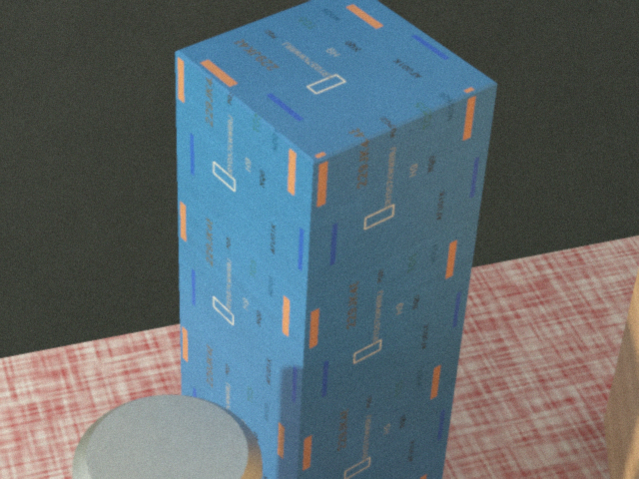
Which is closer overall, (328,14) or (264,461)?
(328,14)

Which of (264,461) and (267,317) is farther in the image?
(264,461)

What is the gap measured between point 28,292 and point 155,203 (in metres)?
0.109

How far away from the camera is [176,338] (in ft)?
2.199

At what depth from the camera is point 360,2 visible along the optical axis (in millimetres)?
511

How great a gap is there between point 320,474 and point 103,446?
11.6 centimetres

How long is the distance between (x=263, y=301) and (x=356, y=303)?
0.030 m

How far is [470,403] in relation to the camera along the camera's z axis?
64.8 cm

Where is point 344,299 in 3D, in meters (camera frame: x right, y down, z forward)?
(0.008, 0.019, 0.491)

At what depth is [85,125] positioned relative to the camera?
1.020 meters

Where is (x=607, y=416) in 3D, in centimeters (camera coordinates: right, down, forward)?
(11.5, 7.1, 63.6)

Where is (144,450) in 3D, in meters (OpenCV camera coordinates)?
(-0.049, 0.059, 0.442)

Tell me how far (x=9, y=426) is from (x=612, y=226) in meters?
0.713

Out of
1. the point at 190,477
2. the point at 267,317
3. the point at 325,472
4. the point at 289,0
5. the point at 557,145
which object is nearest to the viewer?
the point at 190,477

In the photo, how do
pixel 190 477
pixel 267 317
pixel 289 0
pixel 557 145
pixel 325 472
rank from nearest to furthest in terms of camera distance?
1. pixel 190 477
2. pixel 267 317
3. pixel 325 472
4. pixel 289 0
5. pixel 557 145

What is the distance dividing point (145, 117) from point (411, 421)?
0.516m

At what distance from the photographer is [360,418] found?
1.756ft

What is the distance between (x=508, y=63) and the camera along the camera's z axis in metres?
1.102

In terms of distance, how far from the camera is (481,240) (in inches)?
47.47

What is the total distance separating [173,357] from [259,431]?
0.128 meters

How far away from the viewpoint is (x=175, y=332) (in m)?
0.673

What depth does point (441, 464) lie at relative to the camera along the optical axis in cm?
58.9
